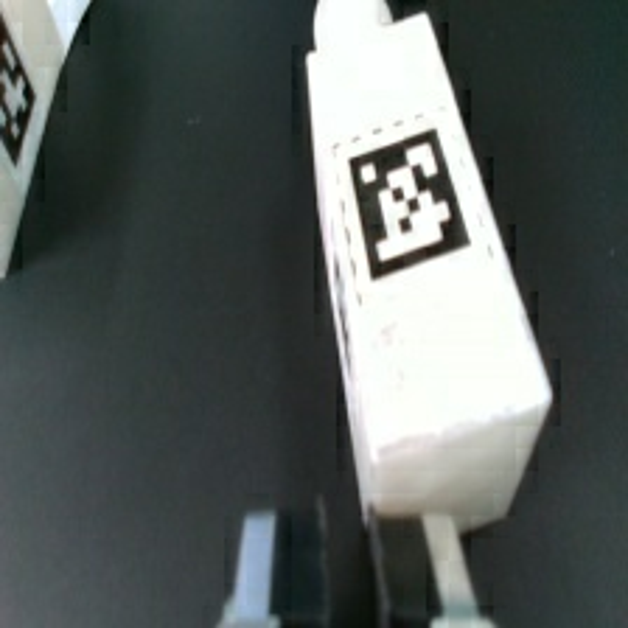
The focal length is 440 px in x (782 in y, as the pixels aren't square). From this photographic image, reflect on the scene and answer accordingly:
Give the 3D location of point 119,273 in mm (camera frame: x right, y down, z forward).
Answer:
(-58, -6, 129)

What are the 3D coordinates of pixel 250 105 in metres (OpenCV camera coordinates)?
(-0.023, -0.039, 0.149)

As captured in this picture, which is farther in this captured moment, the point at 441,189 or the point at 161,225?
the point at 161,225

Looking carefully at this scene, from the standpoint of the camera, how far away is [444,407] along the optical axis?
0.235 ft

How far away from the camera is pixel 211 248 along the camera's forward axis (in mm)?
130

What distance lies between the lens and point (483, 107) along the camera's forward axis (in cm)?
14.0

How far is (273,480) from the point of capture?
0.341 feet

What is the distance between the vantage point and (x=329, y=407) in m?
0.109

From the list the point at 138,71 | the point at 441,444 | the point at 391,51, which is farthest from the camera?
the point at 138,71

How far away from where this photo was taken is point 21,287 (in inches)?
5.14

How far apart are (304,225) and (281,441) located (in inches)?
1.54

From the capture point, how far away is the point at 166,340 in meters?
0.120

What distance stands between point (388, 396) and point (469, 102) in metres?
0.089

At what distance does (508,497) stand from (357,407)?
0.032 meters

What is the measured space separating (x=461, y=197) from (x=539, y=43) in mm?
84

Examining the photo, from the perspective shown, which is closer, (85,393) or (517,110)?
(85,393)

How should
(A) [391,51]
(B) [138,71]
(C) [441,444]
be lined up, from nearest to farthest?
1. (C) [441,444]
2. (A) [391,51]
3. (B) [138,71]

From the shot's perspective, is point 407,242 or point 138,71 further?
point 138,71

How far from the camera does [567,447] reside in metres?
0.101

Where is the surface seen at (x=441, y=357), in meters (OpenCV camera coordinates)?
(0.021, 0.005, 0.075)

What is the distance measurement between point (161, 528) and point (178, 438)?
0.013 meters

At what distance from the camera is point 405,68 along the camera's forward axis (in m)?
0.102
